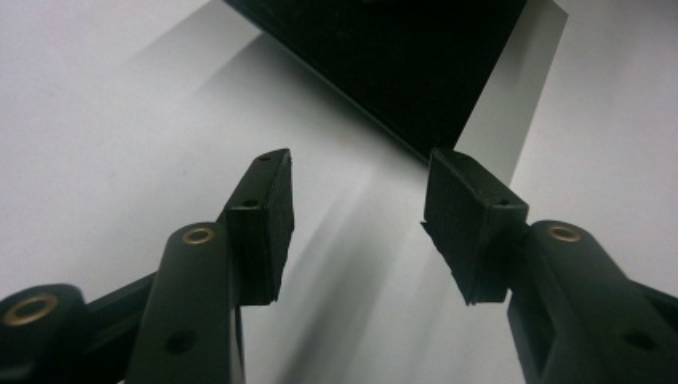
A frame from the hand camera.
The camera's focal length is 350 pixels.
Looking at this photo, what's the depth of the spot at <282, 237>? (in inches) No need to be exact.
Roughly 4in.
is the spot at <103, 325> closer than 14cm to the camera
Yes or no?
Yes.
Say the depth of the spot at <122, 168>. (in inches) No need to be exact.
5in, roughly.
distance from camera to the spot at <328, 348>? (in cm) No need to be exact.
Roughly 11cm from the viewpoint.
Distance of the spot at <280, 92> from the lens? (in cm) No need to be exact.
The camera is 16cm from the spot at <280, 92>.
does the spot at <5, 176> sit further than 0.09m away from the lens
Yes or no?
Yes.
